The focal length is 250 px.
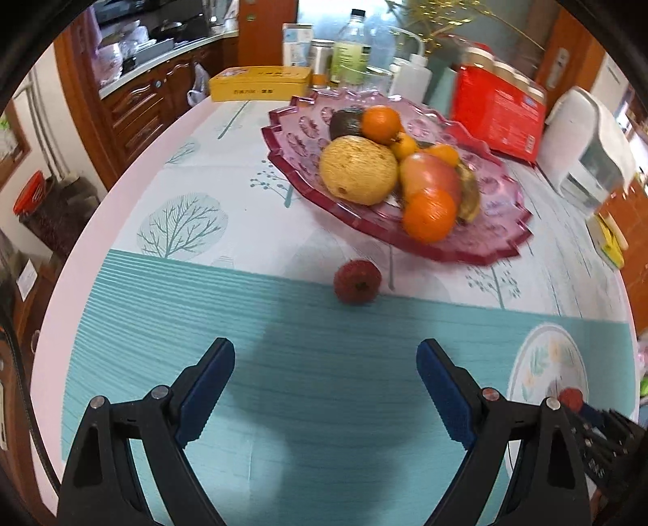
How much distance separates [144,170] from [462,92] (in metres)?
0.511

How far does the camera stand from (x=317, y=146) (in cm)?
24.2

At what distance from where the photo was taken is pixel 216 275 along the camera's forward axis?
18.9 cm

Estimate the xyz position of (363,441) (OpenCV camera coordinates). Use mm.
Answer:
(28, 114, 141)

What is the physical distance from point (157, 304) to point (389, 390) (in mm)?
191

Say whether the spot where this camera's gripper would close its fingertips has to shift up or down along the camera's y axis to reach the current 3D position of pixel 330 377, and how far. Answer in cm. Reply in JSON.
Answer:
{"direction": "down", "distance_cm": 3.6}

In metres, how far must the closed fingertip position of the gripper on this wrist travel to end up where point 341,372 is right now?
0.049

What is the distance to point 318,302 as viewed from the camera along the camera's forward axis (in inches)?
7.41

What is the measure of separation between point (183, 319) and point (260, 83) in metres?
0.406

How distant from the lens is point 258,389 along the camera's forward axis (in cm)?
15.2

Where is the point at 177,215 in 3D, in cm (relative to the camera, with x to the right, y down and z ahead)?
(-14.6, -6.0, 21.5)

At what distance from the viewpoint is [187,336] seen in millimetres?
162

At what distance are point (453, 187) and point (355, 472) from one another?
240mm

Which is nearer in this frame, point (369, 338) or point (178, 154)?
point (369, 338)

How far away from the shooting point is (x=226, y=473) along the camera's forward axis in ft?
0.388

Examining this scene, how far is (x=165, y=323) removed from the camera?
0.538ft

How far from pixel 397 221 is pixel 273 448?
22.1cm

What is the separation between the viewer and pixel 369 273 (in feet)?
0.564

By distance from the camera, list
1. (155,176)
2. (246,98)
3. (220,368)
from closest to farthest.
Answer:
(220,368), (155,176), (246,98)

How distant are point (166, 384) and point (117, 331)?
68 mm

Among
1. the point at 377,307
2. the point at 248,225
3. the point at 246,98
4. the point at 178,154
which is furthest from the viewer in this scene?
the point at 246,98

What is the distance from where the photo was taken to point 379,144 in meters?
0.193

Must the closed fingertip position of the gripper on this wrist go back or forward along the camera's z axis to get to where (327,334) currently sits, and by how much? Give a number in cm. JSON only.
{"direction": "forward", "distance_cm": 4.6}

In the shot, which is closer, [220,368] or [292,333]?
[220,368]

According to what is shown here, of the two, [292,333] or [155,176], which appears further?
[155,176]

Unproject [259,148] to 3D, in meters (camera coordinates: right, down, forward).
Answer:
(-0.080, -0.159, 0.279)

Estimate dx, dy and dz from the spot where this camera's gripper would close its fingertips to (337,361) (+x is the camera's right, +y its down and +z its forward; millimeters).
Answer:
(11, 26, 37)
